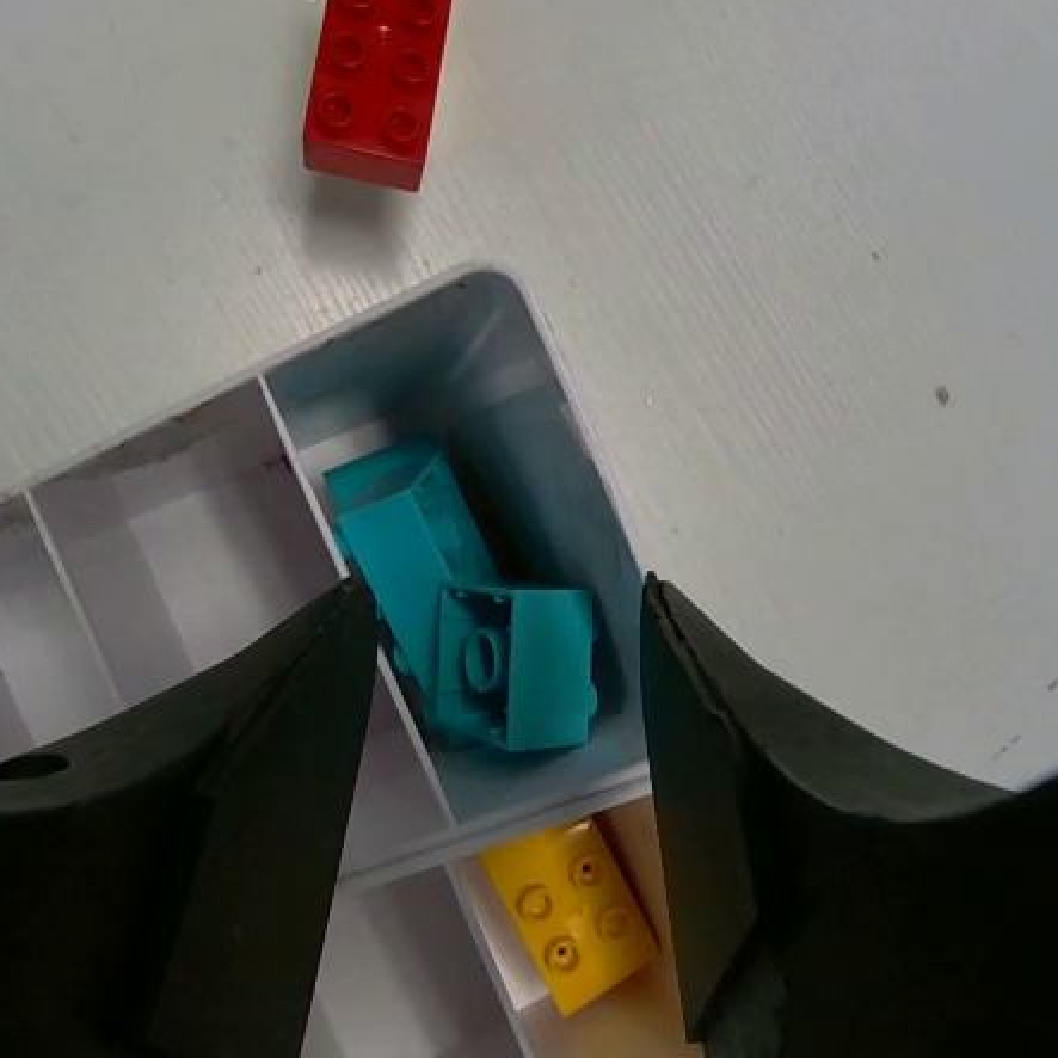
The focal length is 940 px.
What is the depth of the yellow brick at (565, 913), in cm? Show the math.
Physical span ≈ 3.2 cm
Edges: (521, 937), (627, 881)
Span in pixels = √((627 − 521)² + (937 − 881)²) = 120 px
Distance from the camera = focal length × physical span / span in pixels = 940 × 3.2 / 120 = 25.1 cm
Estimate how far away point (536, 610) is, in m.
0.187
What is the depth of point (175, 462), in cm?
21.6
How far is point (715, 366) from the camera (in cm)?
31.7
